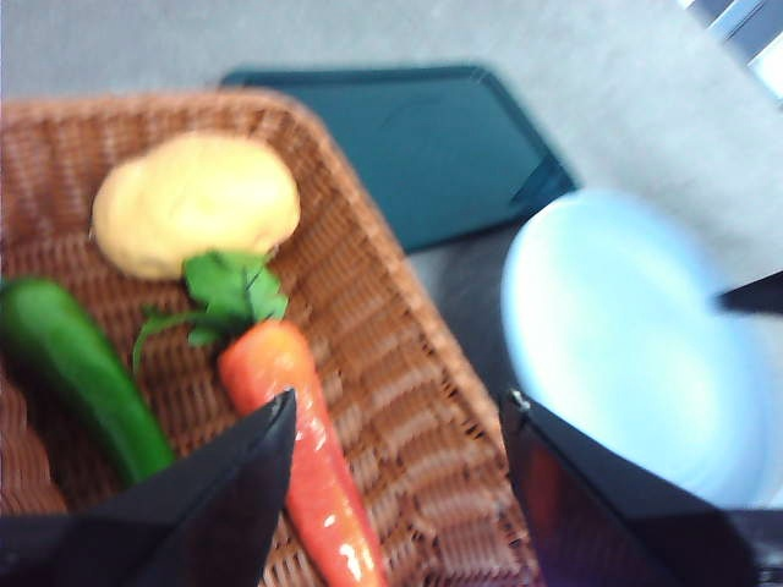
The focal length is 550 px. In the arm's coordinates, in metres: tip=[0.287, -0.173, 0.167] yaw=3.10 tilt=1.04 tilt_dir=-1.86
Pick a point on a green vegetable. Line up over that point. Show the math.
Green vegetable: at (80, 368)
Spot straight below the gripper: (273, 537)
Gap right in the image ≈ -0.088 m
Gap up in the image ≈ 0.047 m
Image right, in the arm's axes = (cos(yaw), sin(yaw)) = (cos(3.10), sin(3.10)) = (-0.999, 0.042)
Image up, in the arm's axes = (-sin(yaw), cos(yaw)) = (-0.042, -0.999)
Move = gap right × image right + gap up × image up = -0.088 × (-0.999, 0.042) + 0.047 × (-0.042, -0.999) = (0.086, -0.051) m
Target = tip + move = (0.287, -0.173) + (0.086, -0.051) = (0.373, -0.224) m
Distance to move = √(0.086² + (-0.051)²) = 0.100 m
Lined up already (within 0.02 m)? 0.100 ≥ 0.02, so no
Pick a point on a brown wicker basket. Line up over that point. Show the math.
Brown wicker basket: at (404, 368)
Spot straight below the gripper: (273, 537)
Gap right in the image ≈ 0.046 m
Gap up in the image ≈ 0.073 m
Image right, in the arm's axes = (cos(yaw), sin(yaw)) = (cos(3.10), sin(3.10)) = (-0.999, 0.042)
Image up, in the arm's axes = (-sin(yaw), cos(yaw)) = (-0.042, -0.999)
Move = gap right × image right + gap up × image up = 0.046 × (-0.999, 0.042) + 0.073 × (-0.042, -0.999) = (-0.049, -0.071) m
Target = tip + move = (0.287, -0.173) + (-0.049, -0.071) = (0.238, -0.244) m
Distance to move = √((-0.049)² + (-0.071)²) = 0.086 m
Lined up already (within 0.02 m)? 0.086 ≥ 0.02, so no
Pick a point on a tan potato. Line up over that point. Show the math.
Tan potato: at (197, 220)
Spot straight below the gripper: (273, 537)
Gap right in the image ≈ -0.061 m
Gap up in the image ≈ 0.114 m
Image right, in the arm's axes = (cos(yaw), sin(yaw)) = (cos(3.10), sin(3.10)) = (-0.999, 0.042)
Image up, in the arm's axes = (-sin(yaw), cos(yaw)) = (-0.042, -0.999)
Move = gap right × image right + gap up × image up = -0.061 × (-0.999, 0.042) + 0.114 × (-0.042, -0.999) = (0.056, -0.116) m
Target = tip + move = (0.287, -0.173) + (0.056, -0.116) = (0.343, -0.289) m
Distance to move = √(0.056² + (-0.116)²) = 0.129 m
Lined up already (within 0.02 m)? 0.129 ≥ 0.02, so no
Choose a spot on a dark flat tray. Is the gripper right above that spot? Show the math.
Dark flat tray: at (416, 147)
Spot straight below the gripper: (273, 537)
Gap right in the image ≈ 0.072 m
Gap up in the image ≈ 0.290 m
Image right, in the arm's axes = (cos(yaw), sin(yaw)) = (cos(3.10), sin(3.10)) = (-0.999, 0.042)
Image up, in the arm's axes = (-sin(yaw), cos(yaw)) = (-0.042, -0.999)
Move = gap right × image right + gap up × image up = 0.072 × (-0.999, 0.042) + 0.290 × (-0.042, -0.999) = (-0.084, -0.287) m
Target = tip + move = (0.287, -0.173) + (-0.084, -0.287) = (0.203, -0.460) m
Distance to move = √((-0.084)² + (-0.287)²) = 0.299 m
Lined up (within 0.02 m)? 0.299 ≥ 0.02, so no
